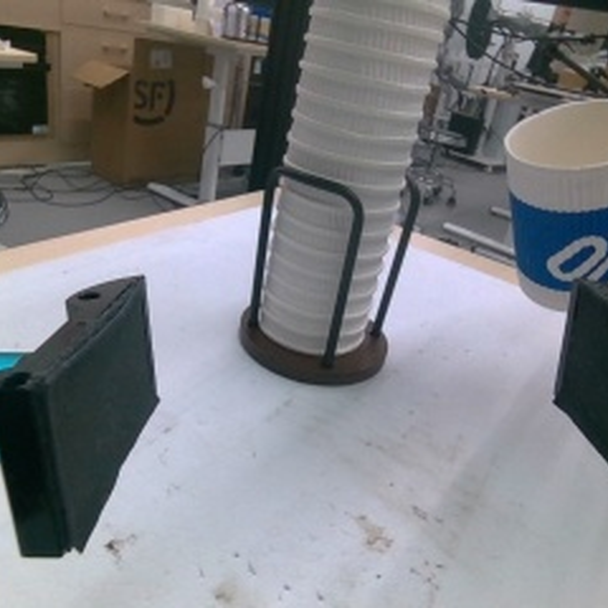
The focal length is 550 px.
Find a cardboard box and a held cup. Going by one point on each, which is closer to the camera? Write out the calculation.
Cardboard box: at (145, 105), depth ≈ 241.7 cm
Held cup: at (586, 191), depth ≈ 25.0 cm
Depths: 25.0 < 241.7
Closer to the camera: held cup
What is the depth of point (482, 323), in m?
0.49
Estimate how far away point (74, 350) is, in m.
0.07
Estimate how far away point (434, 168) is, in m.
4.00
